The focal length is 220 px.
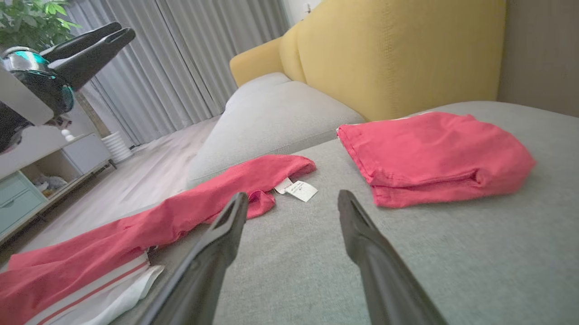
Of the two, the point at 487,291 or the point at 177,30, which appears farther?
the point at 177,30

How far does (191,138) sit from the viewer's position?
2.699 meters

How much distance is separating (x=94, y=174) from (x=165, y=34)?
2.080 m

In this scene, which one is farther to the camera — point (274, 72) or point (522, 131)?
point (274, 72)

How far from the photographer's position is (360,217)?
0.300 feet

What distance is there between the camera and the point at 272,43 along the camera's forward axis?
2.543 metres

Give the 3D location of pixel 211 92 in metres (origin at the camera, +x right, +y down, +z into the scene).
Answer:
(-1.209, -1.366, 3.422)

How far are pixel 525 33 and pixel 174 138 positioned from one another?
11.021ft

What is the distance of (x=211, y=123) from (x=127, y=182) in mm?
1451

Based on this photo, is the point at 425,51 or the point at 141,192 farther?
the point at 141,192

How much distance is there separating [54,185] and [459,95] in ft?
10.083

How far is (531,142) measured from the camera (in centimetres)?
24.5

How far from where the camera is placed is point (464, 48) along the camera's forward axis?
47.7 centimetres

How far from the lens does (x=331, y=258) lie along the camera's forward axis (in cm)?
20.1

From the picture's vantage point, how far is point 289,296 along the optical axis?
18.5 cm

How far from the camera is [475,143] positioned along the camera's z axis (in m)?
0.216

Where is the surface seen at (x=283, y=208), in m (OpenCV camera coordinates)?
(-0.009, 0.035, 0.276)

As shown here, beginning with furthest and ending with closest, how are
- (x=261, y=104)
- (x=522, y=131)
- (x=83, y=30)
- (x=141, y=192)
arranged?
(x=83, y=30)
(x=141, y=192)
(x=261, y=104)
(x=522, y=131)

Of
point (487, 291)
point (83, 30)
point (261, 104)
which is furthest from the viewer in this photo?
point (83, 30)

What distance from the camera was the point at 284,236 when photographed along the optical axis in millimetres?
238

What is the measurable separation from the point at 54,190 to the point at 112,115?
1814 mm

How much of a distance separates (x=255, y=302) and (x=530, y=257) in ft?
0.687

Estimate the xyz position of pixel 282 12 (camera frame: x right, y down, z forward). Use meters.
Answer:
(-0.114, -2.356, 3.082)
